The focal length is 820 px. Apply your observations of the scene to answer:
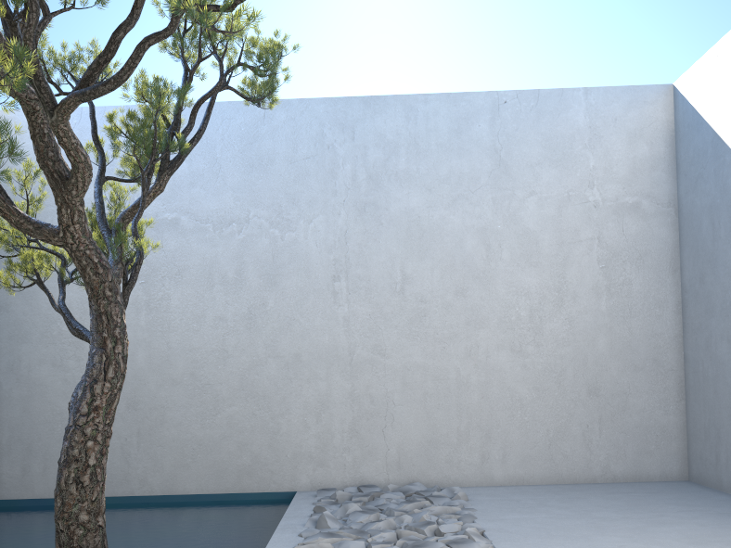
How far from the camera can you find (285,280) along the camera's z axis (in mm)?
5757

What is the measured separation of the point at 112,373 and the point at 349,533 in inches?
65.2

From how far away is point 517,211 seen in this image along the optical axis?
5820 millimetres

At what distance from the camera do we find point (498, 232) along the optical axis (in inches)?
228

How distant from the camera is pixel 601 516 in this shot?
4.33m

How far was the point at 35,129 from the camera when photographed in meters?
2.72

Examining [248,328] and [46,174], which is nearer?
[46,174]

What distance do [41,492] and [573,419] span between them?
12.3ft

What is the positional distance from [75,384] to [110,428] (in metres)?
3.17

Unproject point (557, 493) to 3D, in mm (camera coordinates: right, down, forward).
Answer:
(1229, 1399, 5154)

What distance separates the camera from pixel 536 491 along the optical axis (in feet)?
17.3

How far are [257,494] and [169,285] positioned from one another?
5.23 feet

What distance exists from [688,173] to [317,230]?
99.3 inches

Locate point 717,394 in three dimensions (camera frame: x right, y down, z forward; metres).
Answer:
(2.21, 0.76, 5.16)

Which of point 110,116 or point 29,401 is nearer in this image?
point 110,116

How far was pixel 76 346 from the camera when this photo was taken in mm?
5693

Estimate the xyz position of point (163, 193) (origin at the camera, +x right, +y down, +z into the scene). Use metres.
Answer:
(-1.42, -0.56, 5.83)

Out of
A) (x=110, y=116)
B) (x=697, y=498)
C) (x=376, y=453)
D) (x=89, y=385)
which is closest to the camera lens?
(x=89, y=385)

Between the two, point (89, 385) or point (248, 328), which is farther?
point (248, 328)

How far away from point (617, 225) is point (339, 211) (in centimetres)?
194

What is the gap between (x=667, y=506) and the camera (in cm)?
457

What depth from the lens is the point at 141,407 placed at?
564 cm

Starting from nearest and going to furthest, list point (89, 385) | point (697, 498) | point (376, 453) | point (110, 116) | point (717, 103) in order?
point (89, 385), point (110, 116), point (697, 498), point (717, 103), point (376, 453)
